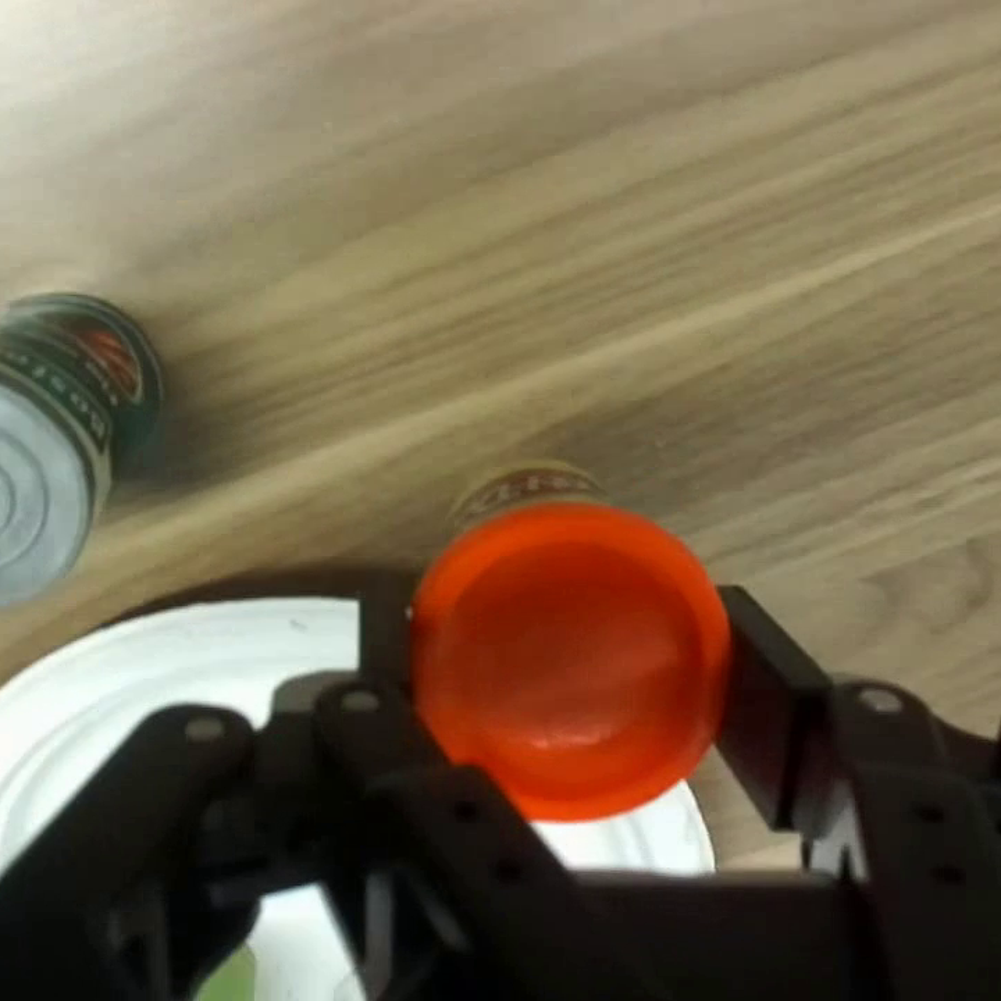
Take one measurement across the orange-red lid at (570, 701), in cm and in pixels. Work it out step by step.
True size ≈ 5.0 cm
Edge pixels: (570, 502), (570, 819)
Size in pixels = 819 - 502 = 317 px
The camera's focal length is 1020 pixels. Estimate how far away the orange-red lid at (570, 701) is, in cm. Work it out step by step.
Distance = focal length * true size / size in pixels = 1020 * 5.0 / 317 = 16.1 cm
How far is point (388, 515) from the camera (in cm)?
24.8
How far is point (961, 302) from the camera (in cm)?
22.4
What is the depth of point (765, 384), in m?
0.232
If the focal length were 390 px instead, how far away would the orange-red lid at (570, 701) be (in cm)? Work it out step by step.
Distance = focal length * true size / size in pixels = 390 * 5.0 / 317 = 6.2 cm
